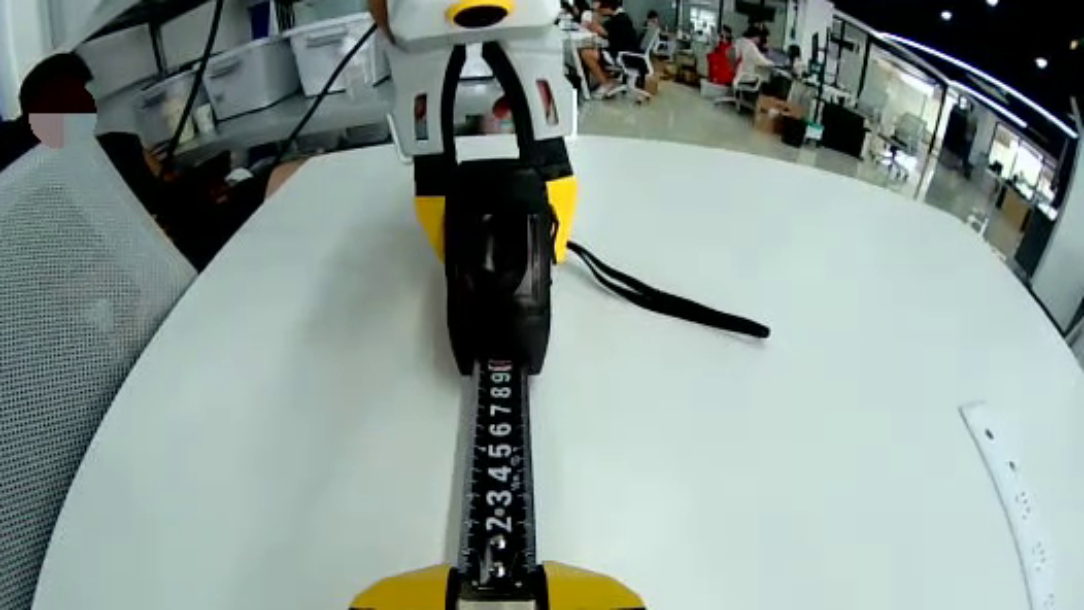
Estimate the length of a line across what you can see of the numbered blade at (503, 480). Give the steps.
True size ≈ 2.1 cm
Endpoints: (468, 480), (530, 480)
Apparent size = 530 - 468 = 62 px
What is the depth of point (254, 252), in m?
0.314
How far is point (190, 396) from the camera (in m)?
0.203
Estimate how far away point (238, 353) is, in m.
0.227
